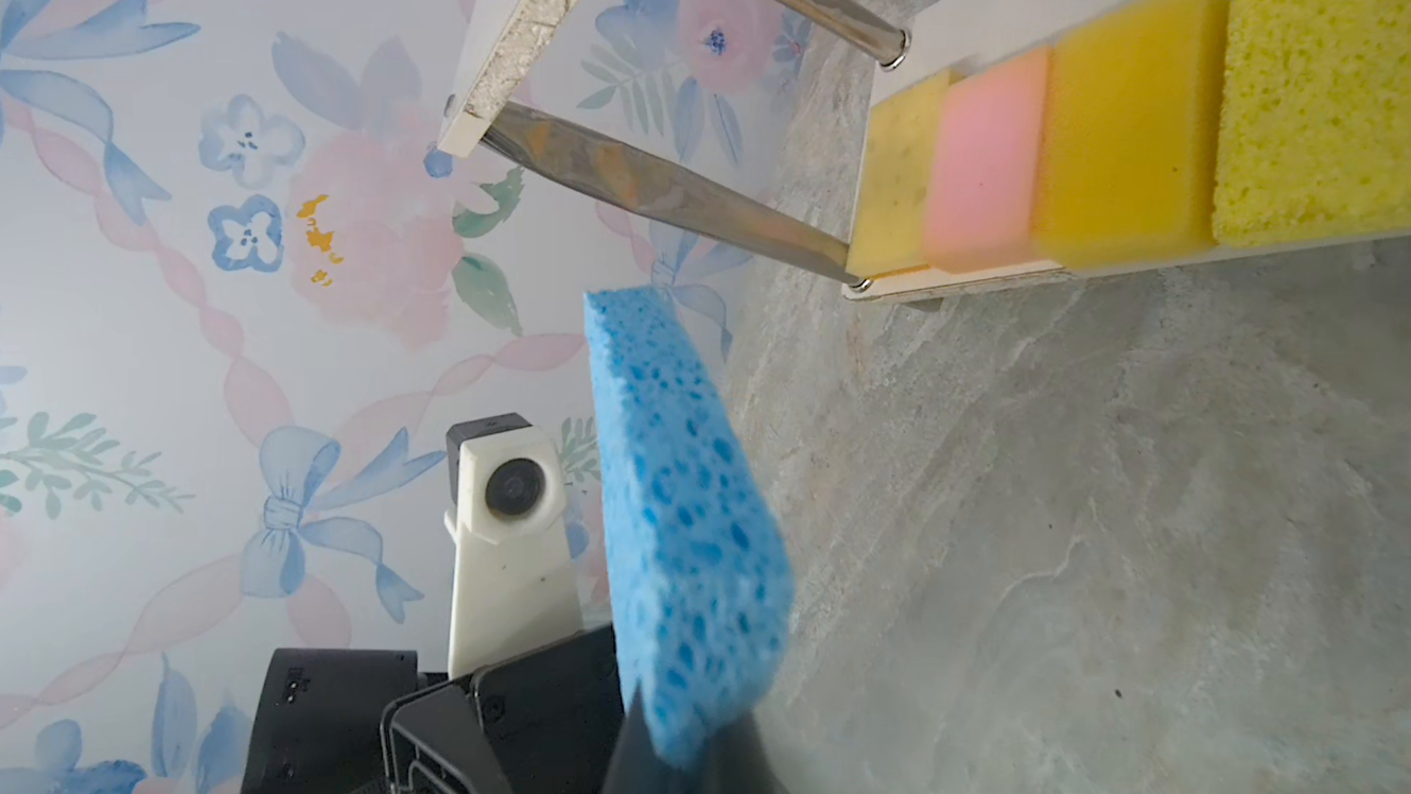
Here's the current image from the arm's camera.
### If someone wrongly assumed the bright yellow sponge at pixel <1355, 125> and the pale yellow sponge at pixel <909, 113> were equally far from the camera, would they underestimate or overestimate how big the pale yellow sponge at pixel <909, 113> is compared with the bright yellow sponge at pixel <1355, 125>?
underestimate

### If a depth map placed the pink sponge at pixel <988, 148> at the distance where the bright yellow sponge at pixel <1355, 125> really is, would the mapped distance for the pink sponge at pixel <988, 148> be too low or too high?
too low

### Looking from the camera, on which side of the pink sponge at pixel <988, 148> would you find the bright yellow sponge at pixel <1355, 125>, right or left?
right

### Shifting my gaze from the bright yellow sponge at pixel <1355, 125> to the pale yellow sponge at pixel <909, 113> in this shot, do my eyes move right or left?
left

